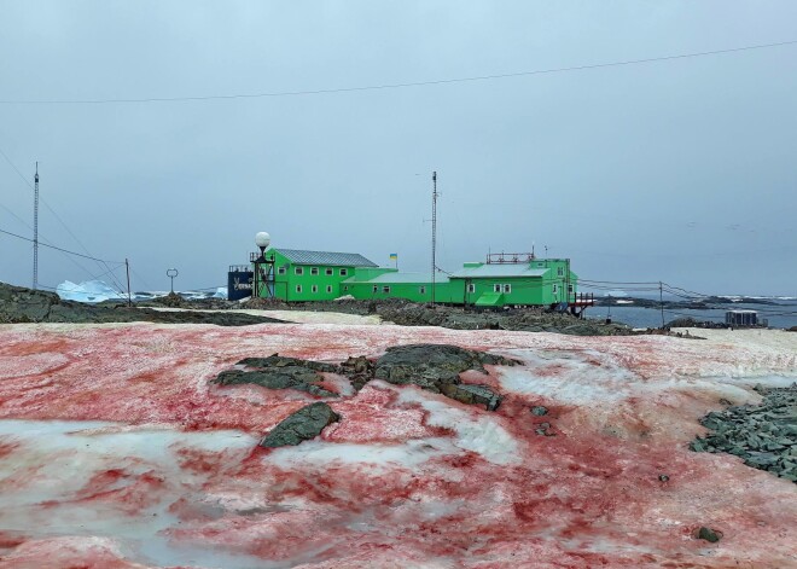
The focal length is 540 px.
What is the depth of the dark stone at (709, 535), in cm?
880.5
